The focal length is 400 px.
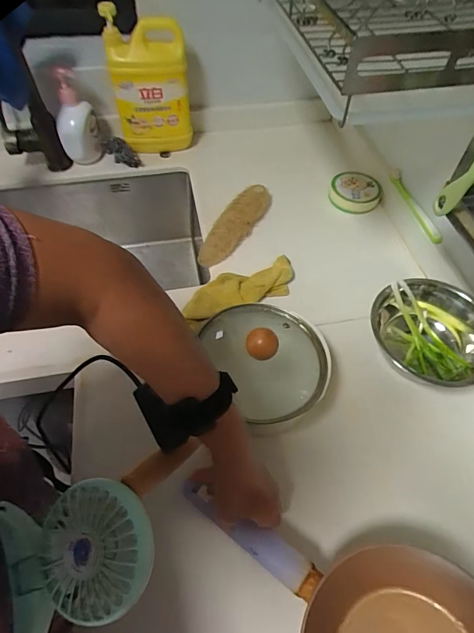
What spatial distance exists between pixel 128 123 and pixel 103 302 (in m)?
0.68

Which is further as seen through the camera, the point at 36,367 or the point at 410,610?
the point at 36,367

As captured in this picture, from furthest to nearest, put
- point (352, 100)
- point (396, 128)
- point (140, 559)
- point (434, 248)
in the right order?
1. point (396, 128)
2. point (434, 248)
3. point (352, 100)
4. point (140, 559)

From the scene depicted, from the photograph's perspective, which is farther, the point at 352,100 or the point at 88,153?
the point at 88,153

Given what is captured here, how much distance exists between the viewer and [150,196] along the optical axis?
0.91 meters

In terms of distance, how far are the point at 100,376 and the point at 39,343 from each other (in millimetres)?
115

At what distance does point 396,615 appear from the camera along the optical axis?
0.40m

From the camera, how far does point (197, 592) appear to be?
436mm

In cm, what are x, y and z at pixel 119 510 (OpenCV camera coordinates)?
(-7.4, 12.3, 25.0)

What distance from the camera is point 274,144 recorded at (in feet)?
3.15

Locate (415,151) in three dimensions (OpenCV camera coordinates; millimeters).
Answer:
(452, -417, 1002)

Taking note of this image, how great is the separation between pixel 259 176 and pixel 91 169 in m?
0.37

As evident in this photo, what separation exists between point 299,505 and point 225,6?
2.759 feet

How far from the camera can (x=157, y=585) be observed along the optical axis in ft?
1.43

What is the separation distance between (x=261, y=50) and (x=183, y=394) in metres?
0.81

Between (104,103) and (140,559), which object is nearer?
(140,559)

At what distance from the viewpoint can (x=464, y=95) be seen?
40.9 centimetres

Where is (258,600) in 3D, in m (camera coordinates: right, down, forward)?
(0.023, 0.312, 0.435)

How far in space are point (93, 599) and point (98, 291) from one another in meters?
0.20

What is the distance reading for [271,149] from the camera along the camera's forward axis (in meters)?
0.96

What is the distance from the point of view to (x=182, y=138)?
862 millimetres

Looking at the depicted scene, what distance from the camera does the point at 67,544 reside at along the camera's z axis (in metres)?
0.25

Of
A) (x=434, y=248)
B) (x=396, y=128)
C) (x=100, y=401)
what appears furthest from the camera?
(x=396, y=128)
